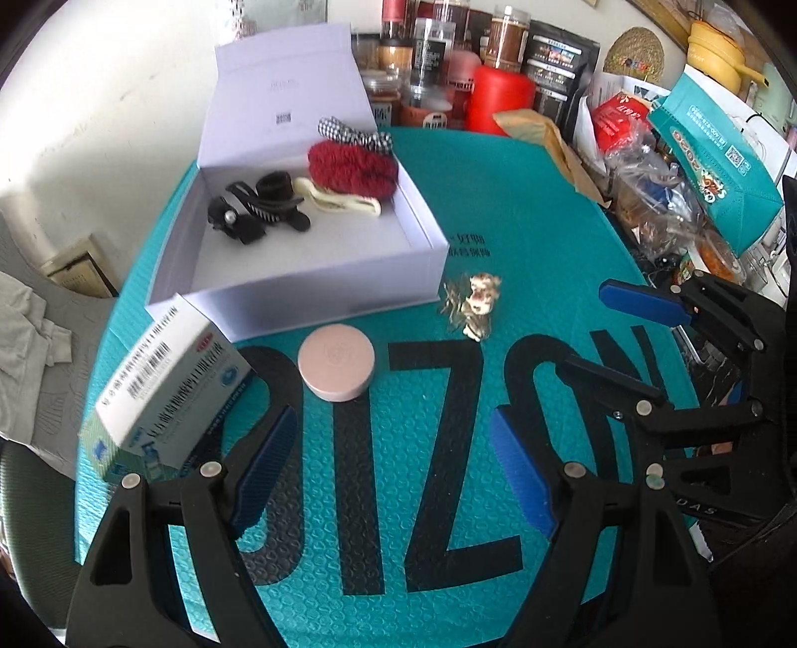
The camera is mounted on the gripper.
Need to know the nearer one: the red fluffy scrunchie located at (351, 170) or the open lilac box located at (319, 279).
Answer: the open lilac box
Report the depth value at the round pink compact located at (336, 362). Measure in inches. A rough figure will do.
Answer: approx. 8in
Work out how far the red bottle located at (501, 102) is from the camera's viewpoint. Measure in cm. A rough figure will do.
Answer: approx. 36cm
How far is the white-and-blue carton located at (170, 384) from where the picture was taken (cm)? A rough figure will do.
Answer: approx. 13cm
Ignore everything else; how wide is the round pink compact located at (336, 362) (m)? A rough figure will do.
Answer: approx. 0.05m
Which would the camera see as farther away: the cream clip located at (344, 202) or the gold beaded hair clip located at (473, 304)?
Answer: the cream clip
